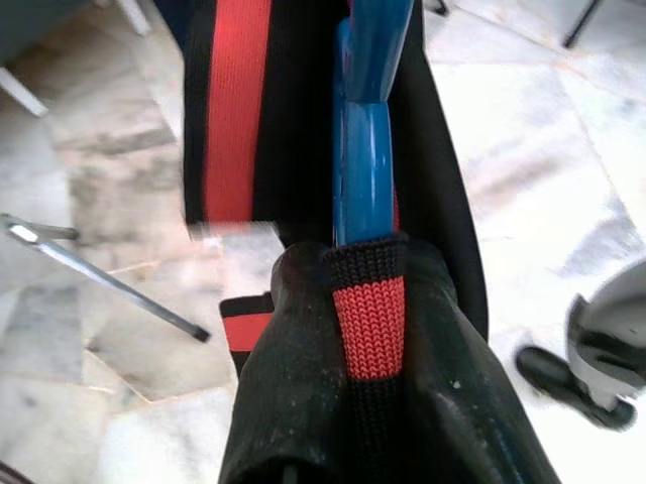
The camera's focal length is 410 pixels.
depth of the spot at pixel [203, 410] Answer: 799 mm
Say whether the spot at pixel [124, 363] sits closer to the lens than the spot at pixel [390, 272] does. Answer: no
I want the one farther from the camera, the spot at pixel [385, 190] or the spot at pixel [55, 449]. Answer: the spot at pixel [55, 449]
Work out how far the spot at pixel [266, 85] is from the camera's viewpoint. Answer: 95 mm
